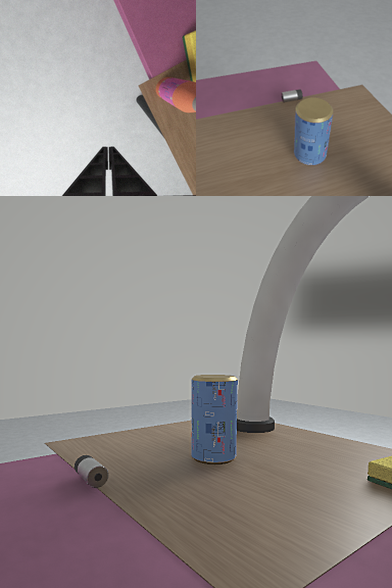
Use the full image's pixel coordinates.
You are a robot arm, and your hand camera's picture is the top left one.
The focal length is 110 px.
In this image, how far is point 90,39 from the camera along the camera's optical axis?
914mm

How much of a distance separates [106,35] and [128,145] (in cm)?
107.2

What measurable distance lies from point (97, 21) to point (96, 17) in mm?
22

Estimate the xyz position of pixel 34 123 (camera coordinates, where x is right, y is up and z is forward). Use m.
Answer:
(-0.625, -0.252, 1.183)

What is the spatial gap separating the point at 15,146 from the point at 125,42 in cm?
151.4

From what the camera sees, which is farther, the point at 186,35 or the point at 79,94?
the point at 79,94

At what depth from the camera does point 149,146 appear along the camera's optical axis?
1.146 metres

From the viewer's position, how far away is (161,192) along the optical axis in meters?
1.312

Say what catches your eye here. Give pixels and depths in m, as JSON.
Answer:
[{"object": "bottle", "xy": [189, 96], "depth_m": 0.149}]

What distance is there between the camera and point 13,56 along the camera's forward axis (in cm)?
101.3

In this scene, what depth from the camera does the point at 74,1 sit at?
853 millimetres

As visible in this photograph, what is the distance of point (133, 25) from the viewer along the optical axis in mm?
214

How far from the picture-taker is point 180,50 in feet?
0.711

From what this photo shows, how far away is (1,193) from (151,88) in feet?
7.224

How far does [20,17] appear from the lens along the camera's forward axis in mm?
923

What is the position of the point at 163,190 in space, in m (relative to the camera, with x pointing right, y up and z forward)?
(0.797, -1.128, 1.302)
